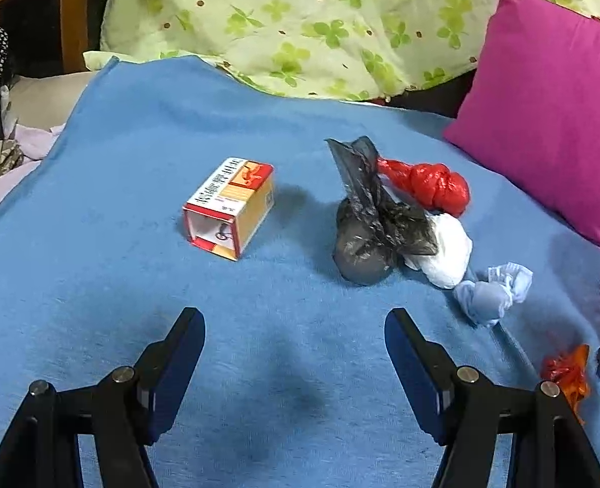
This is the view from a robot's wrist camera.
When you look at this picture and think about how far things are from the camera, which would you say is nearer, the surface at <204, 417> or the surface at <525, 309>?
the surface at <204, 417>
distance from camera to the surface at <339, 40>? A rough figure will do.
0.71 metres
Between the surface at <184, 295> and the surface at <466, 142>, what's the distance? A rough figure will do.
0.52 metres
Which is at a greater distance from the camera, the surface at <466, 142> or the surface at <427, 293>?
the surface at <466, 142>
Is the surface at <184, 295> out past 0.086 metres from the camera?
yes
